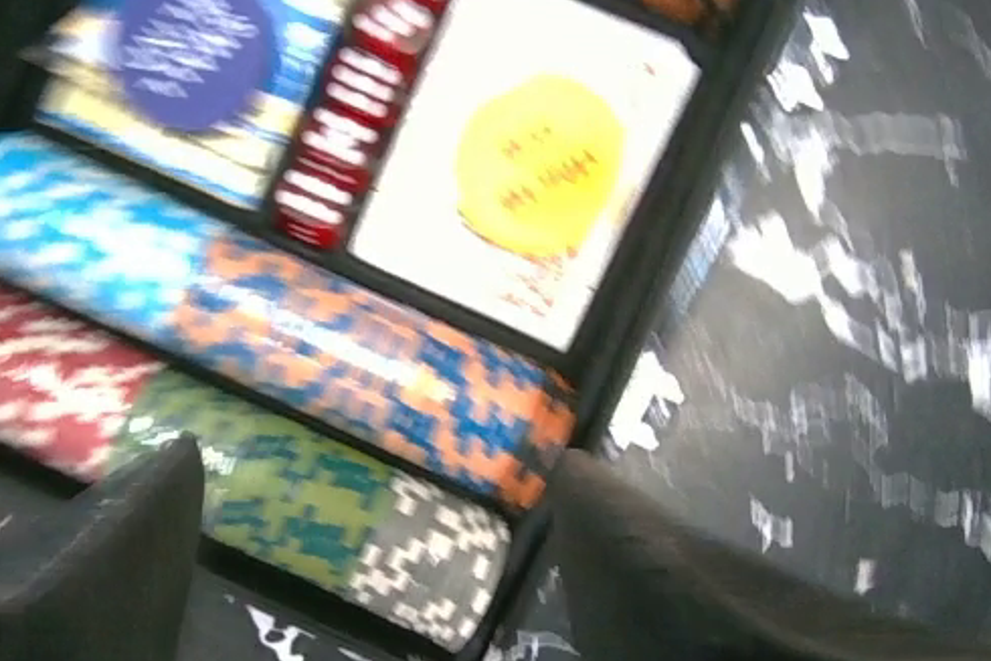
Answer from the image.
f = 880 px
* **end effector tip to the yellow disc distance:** 12.7 centimeters
